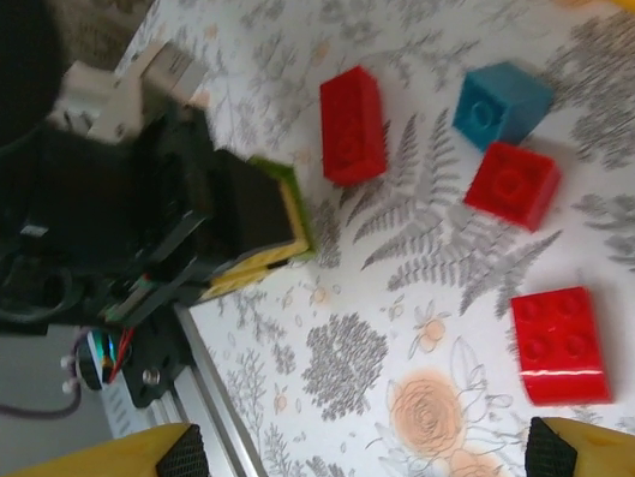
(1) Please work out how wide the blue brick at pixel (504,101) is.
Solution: 4.0 cm.
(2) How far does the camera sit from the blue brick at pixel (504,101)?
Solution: 20.8 cm.
